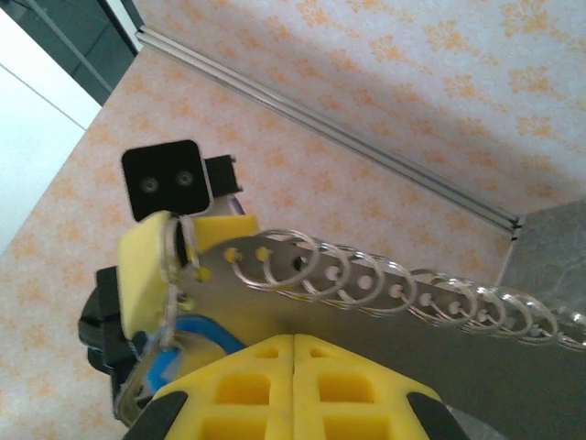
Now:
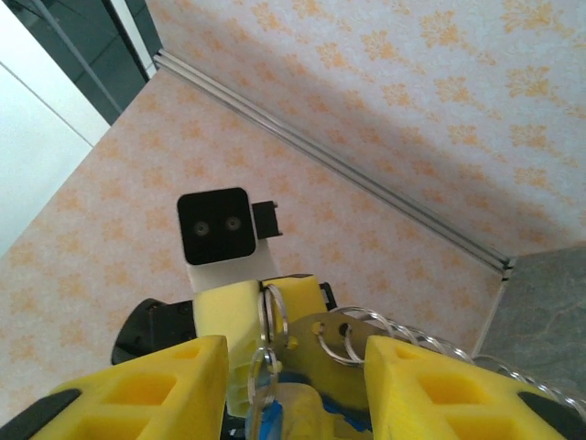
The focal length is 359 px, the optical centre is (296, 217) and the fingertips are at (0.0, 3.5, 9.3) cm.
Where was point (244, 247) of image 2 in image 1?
[196, 203]
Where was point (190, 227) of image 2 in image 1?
[138, 184]
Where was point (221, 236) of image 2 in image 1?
[172, 192]
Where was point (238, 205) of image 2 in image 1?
[189, 159]
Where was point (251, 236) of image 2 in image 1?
[204, 191]
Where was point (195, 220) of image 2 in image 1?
[142, 176]
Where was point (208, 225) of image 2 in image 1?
[157, 182]
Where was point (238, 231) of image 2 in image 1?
[190, 186]
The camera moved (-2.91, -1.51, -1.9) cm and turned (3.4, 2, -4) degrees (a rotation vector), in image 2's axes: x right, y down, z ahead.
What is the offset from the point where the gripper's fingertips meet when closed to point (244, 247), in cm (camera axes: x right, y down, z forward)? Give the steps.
In image 1: (196, 203)
Lens distortion: small
Without the rotation = (196, 203) rotated by (-3.4, -2, 4) degrees = (183, 217)
Shift in x = 183 − 244 = -61 px
Pixels from centre = 183 − 296 = -113 px
Depth = (focal length × move right − pixels from centre × move ahead) / shift = (359 × (-2.91) − (-113) × (-1.9)) / (-61) = (-1044.69 − 214.7) / (-61) = -1259.39 / (-61) = 20.6 cm
Right of the camera = (x − centre x) × depth / focal length = (244 − 296) × 20.6 / 359 = -3.0 cm
Down from the camera = (y − centre y) × depth / focal length = (247 − 217) × 20.6 / 359 = 1.7 cm
From the fingertips = (right, down, depth) − fingertips = (-3.0, 1.7, 20.6) − (0.0, 3.5, 9.3) = (-3.0, -1.8, 11.3) cm
Is that point where the fingertips would close? no
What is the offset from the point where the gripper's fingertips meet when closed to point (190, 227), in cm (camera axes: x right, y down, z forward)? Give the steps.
In image 1: (138, 184)
Lens distortion: small
Without the rotation = (138, 184) rotated by (-3.4, -2, 4) degrees = (126, 194)
Shift in x = 126 − 190 = -64 px
Pixels from centre = 126 − 296 = -170 px
Depth = (focal length × move right − pixels from centre × move ahead) / shift = (359 × (-2.91) − (-170) × (-1.9)) / (-64) = (-1044.69 − 323) / (-64) = -1367.69 / (-64) = 21.4 cm
Right of the camera = (x − centre x) × depth / focal length = (190 − 296) × 21.4 / 359 = -6.3 cm
Down from the camera = (y − centre y) × depth / focal length = (227 − 217) × 21.4 / 359 = 0.6 cm
From the fingertips = (right, down, depth) − fingertips = (-6.3, 0.6, 21.4) − (0.0, 3.5, 9.3) = (-6.3, -2.9, 12.1) cm
Is that point where the fingertips would close? no
